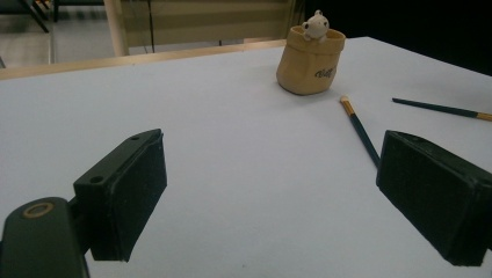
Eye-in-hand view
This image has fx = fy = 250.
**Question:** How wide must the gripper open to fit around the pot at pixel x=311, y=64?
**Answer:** about 74mm

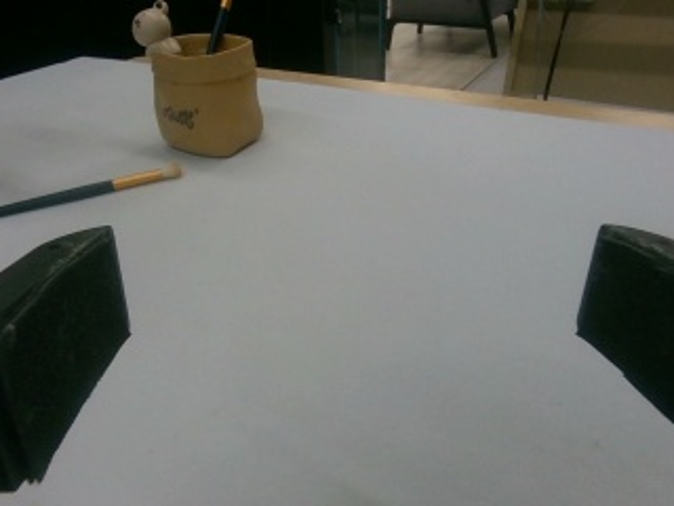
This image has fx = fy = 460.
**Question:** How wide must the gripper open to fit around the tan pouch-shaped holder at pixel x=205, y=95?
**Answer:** about 79mm

